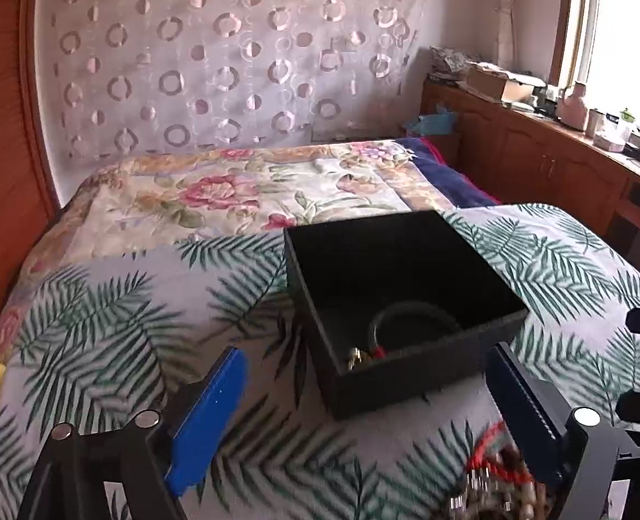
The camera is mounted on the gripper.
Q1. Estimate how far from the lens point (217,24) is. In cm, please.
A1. 148.2

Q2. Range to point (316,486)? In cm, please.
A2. 15.2

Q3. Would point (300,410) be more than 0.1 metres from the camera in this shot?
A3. Yes

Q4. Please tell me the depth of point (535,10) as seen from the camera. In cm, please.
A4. 129.9

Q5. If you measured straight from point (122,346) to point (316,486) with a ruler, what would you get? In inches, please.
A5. 6.8

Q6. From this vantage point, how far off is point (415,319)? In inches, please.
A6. 9.6

